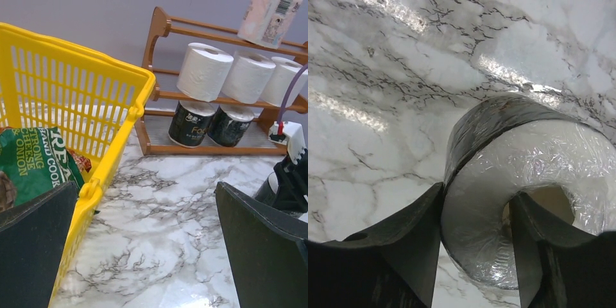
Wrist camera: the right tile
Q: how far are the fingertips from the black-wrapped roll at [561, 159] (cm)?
5.4 centimeters

